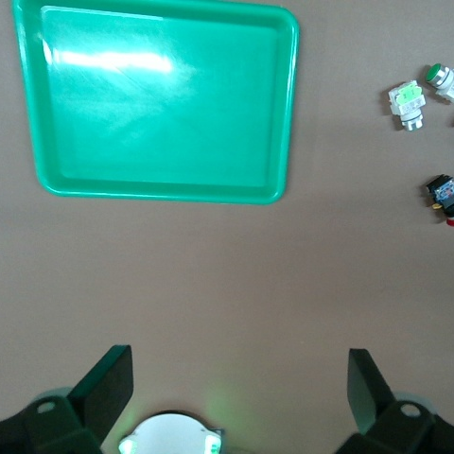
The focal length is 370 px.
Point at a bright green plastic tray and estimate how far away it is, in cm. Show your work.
Position in the image: (157, 104)
Endpoints: (25, 96), (293, 104)
Span in the image = sqrt((293 - 25)^2 + (104 - 96)^2) = 268 px
Real span: about 34.1 cm
Distance = focal length * real span / span in the image = 370 * 34.1 / 268 = 47.1 cm
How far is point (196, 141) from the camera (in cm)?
51.5
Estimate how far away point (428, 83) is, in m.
0.51
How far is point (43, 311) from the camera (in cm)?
58.5
